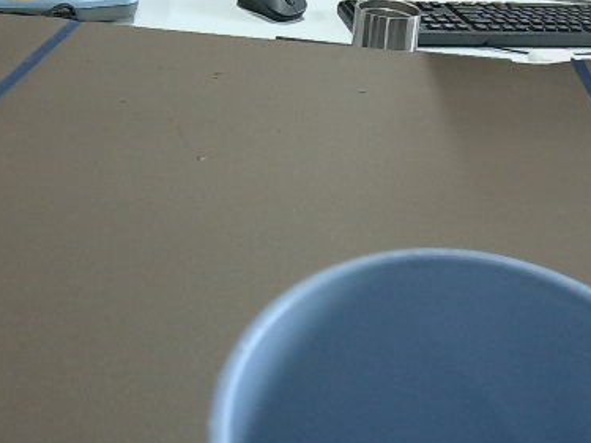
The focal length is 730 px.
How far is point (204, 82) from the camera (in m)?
0.494
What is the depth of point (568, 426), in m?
0.161
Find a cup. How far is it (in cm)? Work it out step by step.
Location: (385, 24)
Endpoints: (353, 21), (417, 27)
Apparent size = √((417 - 353)² + (27 - 21)²) = 64 px
Physical size ≈ 5.5 cm
Distance from the camera = focal length × physical size / apparent size = 730 × 5.5 / 64 = 62.7 cm
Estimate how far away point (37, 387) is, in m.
0.249
